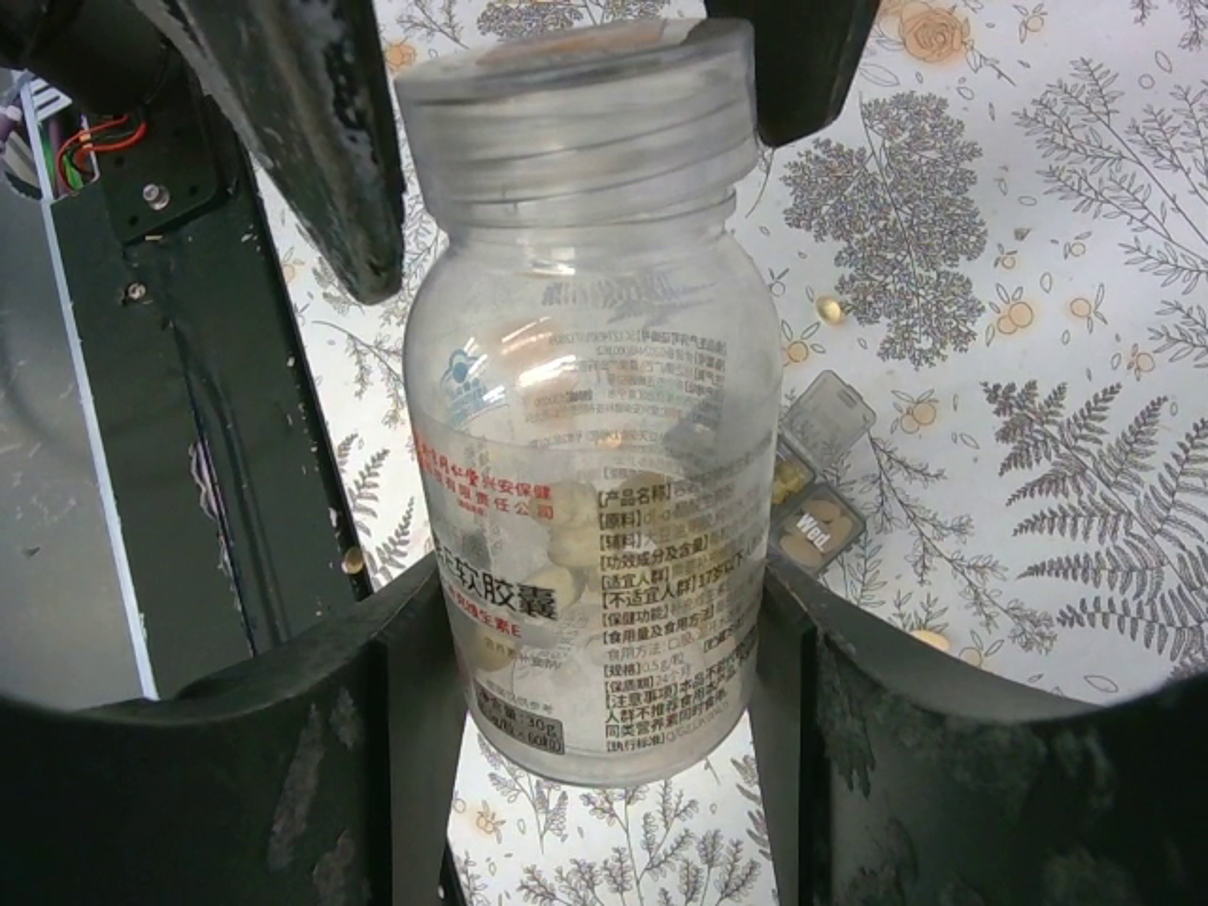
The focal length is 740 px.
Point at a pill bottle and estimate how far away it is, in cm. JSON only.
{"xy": [593, 344], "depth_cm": 7.9}
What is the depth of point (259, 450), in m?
0.385
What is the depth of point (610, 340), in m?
0.079
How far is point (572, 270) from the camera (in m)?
0.077
